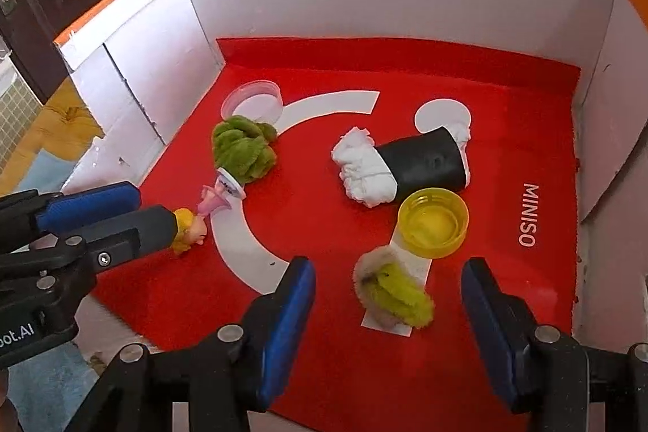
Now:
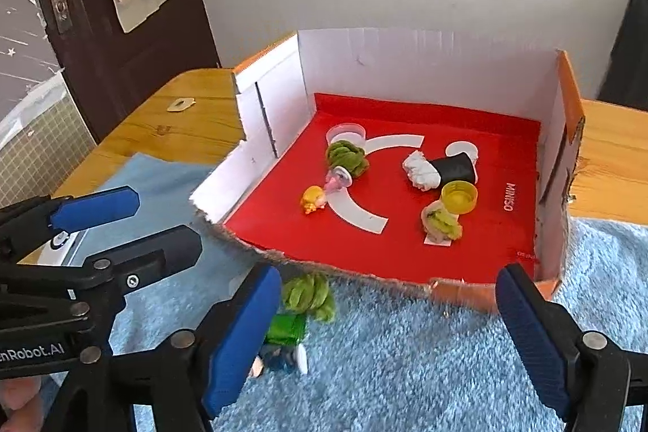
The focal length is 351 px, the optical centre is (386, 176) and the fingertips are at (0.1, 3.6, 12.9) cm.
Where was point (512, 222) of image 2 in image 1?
[534, 274]
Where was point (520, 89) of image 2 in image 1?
[544, 9]
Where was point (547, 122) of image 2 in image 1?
[594, 67]
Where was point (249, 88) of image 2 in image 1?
[93, 55]
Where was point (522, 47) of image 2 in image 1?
out of view
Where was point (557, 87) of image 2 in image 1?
[617, 6]
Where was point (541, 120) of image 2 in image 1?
[581, 62]
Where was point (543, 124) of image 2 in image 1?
[585, 70]
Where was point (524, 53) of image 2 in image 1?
out of view
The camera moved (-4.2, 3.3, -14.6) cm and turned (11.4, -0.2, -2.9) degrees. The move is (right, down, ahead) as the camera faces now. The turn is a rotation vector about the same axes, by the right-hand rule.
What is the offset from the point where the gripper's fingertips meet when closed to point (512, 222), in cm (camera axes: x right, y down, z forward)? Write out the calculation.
In image 1: (534, 274)
Lens distortion: large, but it has little effect on this depth
Without the rotation = (534, 274) rotated by (-11.4, 0.2, 2.9) degrees = (540, 363)
Shift in y = 363 − 222 = 141 px
Pixels from centre = 363 − 176 = 187 px
Depth = (focal length × move down − pixels from centre × move ahead) ÷ shift = (351 × 3.3 − 187 × (-14.6)) ÷ 141 = (1158.3 − (-2730.2)) ÷ 141 = 3888.5 ÷ 141 = 27.6 cm
Right of the camera ≈ 10.5 cm
Down from the camera ≈ 3.8 cm
From the fingertips = (right, down, depth) − fingertips = (10.5, 3.8, 27.6) − (0.1, 3.6, 12.9) = (10.4, 0.2, 14.7) cm
Between the fingers? no
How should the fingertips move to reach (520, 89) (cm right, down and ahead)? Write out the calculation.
In image 1: (544, 9)
Lens distortion: too large to triangulate
Depth by eye ≈ 31.5 cm
Right of the camera ≈ 13.0 cm
Down from the camera ≈ -8.4 cm
From the fingertips = (right, down, depth) − fingertips = (13.0, -8.4, 31.5) − (0.1, 3.6, 12.9) = (12.9, -12.0, 18.6) cm
Between the fingers? no
